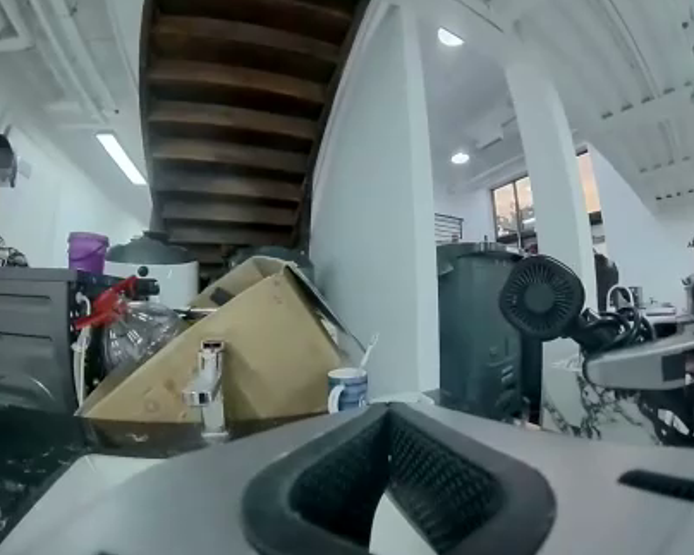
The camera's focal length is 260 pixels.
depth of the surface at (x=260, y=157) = 6.0 ft
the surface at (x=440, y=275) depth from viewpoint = 3.5 ft
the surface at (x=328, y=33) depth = 4.1 ft
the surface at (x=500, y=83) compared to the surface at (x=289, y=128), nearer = the surface at (x=289, y=128)
